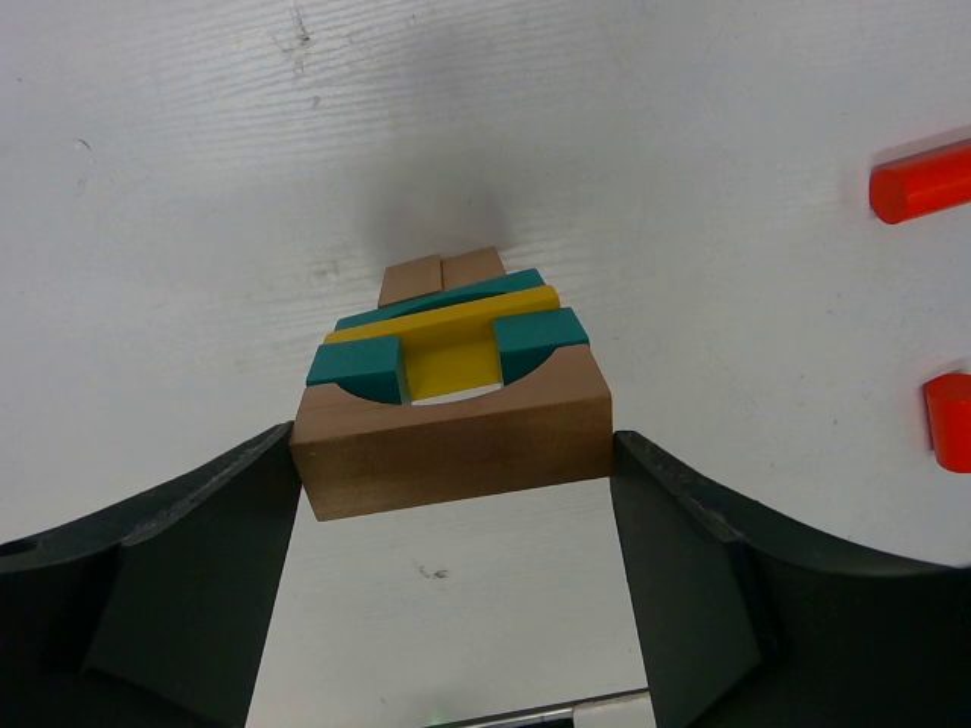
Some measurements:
- Pulled directly away from the camera, would the tan wooden block at (540, 431) lead the way ahead of the red cylinder at (949, 393)?
- no
- Suppose the red cylinder at (949, 393) and the tan wooden block at (540, 431) were aligned directly in front of the lens, one behind the other. Which would be hidden, the red cylinder at (949, 393) or the tan wooden block at (540, 431)?
- the red cylinder
- Laying a cloth over one half of the frame, left or right, which half leaves the red cylinder at (949, 393) uncovered?
- left
- Starting at the red cylinder at (949, 393) in the picture, which direction, right or left, leads horizontally to the tan wooden block at (540, 431)?
- left
